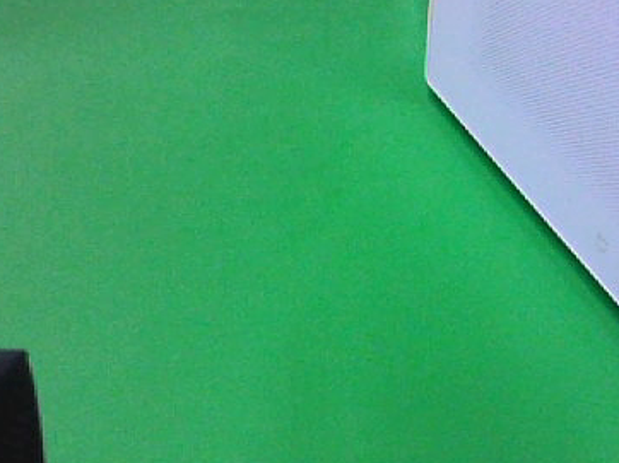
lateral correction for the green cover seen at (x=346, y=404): left
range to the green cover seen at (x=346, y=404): 15.3 in
